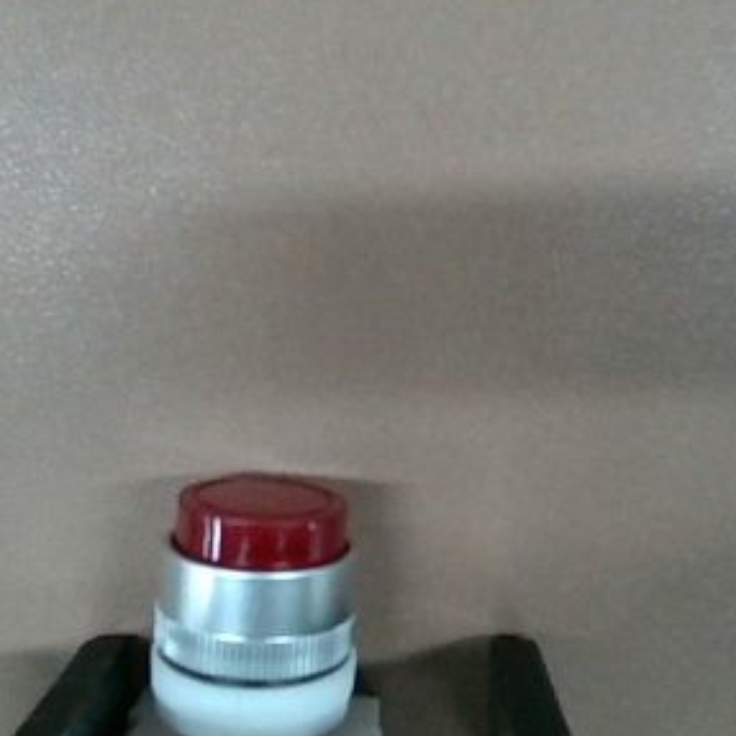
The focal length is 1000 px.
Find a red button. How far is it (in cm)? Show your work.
Location: (252, 521)
Edge pixels: (178, 523), (344, 523)
Size in the image = 344 - 178 = 166 px
Actual size ~ 2.2 cm
Depth = focal length * actual size / size in the image = 1000 * 2.2 / 166 = 13.3 cm
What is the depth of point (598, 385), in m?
0.15
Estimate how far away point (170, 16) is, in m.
0.14
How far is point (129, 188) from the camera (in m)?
0.14
